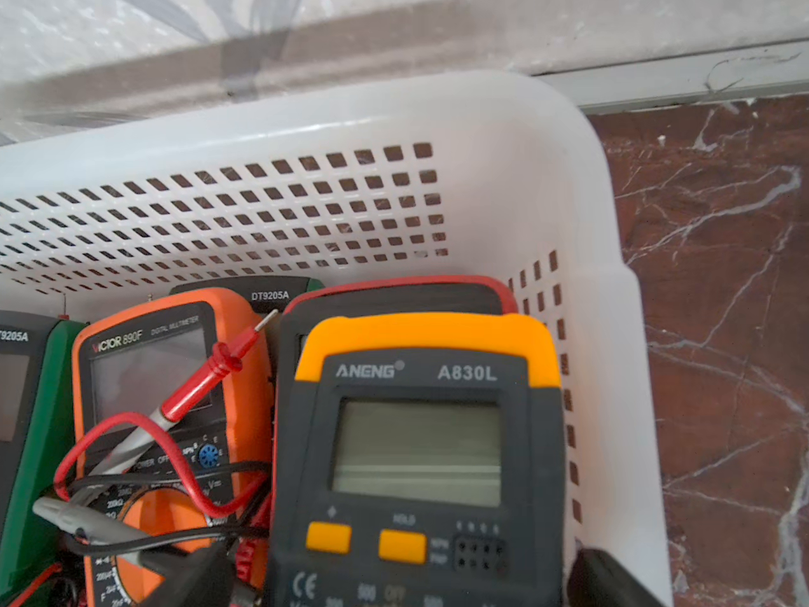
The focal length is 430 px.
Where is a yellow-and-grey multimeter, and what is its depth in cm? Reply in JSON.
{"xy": [420, 451], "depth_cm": 10.2}
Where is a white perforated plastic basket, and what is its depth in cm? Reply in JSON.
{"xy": [262, 137], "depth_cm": 14.8}
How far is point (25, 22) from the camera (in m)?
0.222
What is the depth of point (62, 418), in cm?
18.9
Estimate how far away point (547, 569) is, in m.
0.085
